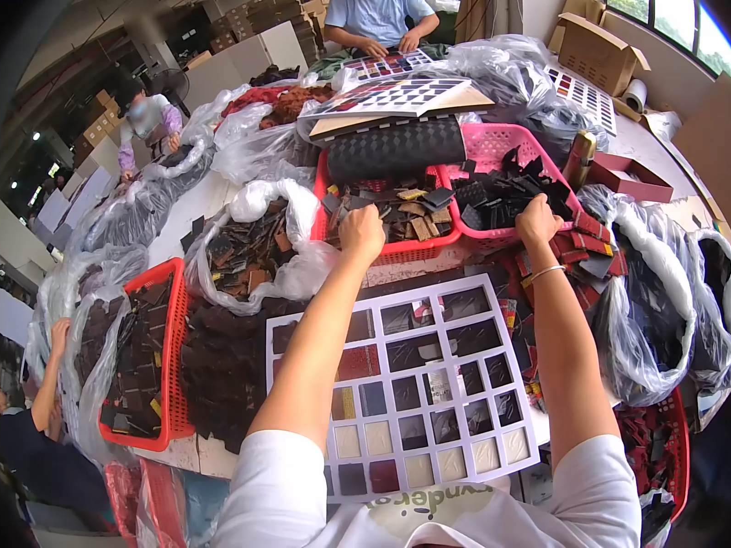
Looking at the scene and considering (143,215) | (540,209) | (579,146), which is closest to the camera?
(540,209)

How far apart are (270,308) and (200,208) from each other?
614mm

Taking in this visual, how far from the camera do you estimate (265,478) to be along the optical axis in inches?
6.42

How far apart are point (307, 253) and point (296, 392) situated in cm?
28.8

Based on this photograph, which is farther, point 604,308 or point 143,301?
point 143,301

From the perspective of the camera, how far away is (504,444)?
1.078 ft

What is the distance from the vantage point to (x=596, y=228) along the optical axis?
1.310 ft

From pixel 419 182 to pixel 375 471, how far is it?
58.3cm

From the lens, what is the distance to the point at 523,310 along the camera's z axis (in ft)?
1.469

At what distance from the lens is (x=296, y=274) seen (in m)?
0.498

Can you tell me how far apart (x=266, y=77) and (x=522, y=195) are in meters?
1.521

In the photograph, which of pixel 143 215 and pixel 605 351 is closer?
pixel 605 351

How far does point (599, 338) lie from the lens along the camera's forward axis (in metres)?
0.388

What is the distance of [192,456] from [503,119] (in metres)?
1.218

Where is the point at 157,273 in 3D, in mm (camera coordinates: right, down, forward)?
(-540, -3, 582)

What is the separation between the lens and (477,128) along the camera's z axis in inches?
25.65

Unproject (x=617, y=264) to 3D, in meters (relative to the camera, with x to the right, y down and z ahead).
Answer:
(0.472, -0.020, 0.368)

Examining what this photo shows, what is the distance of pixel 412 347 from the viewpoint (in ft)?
1.463

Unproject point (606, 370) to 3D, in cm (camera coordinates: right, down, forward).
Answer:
(46.1, 18.3, 36.2)

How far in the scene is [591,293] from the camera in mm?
391

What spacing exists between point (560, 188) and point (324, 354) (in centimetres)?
59.0

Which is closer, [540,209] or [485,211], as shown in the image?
[540,209]

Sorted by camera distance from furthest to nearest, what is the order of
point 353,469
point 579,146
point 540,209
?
point 579,146 > point 540,209 > point 353,469
